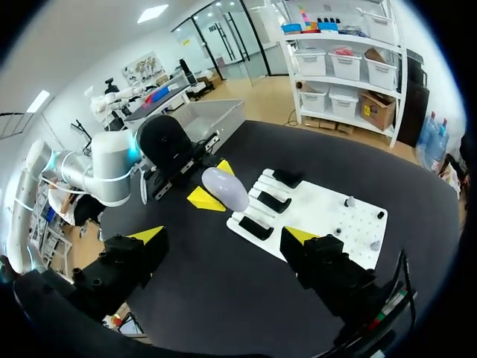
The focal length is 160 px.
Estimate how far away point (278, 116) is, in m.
1.843
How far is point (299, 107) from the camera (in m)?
1.480
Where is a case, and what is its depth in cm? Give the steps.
Location: (225, 189)
Edges: (205, 170), (247, 205)
Size in the image = √((247 − 205)² + (205 − 170)²) = 55 px
Real size ≈ 5.5 cm
Distance from the camera = focal length × real size / size in the image = 160 × 5.5 / 55 = 16.0 cm
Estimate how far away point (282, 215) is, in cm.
27.2
